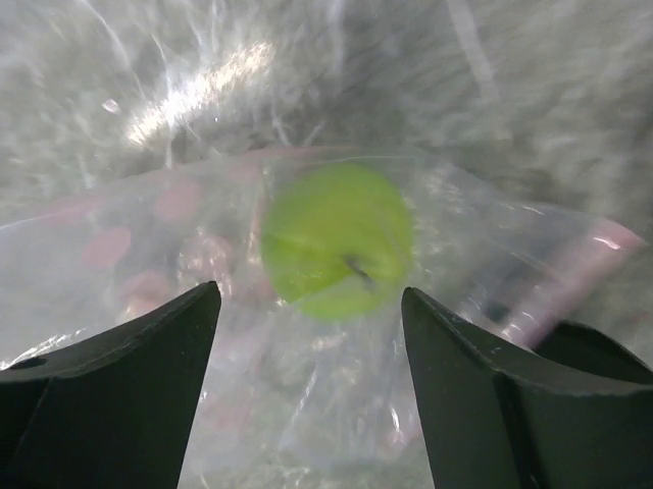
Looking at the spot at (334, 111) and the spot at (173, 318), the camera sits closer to the spot at (173, 318).
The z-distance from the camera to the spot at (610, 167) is 0.239 meters.
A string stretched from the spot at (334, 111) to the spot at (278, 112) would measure 0.030 meters.
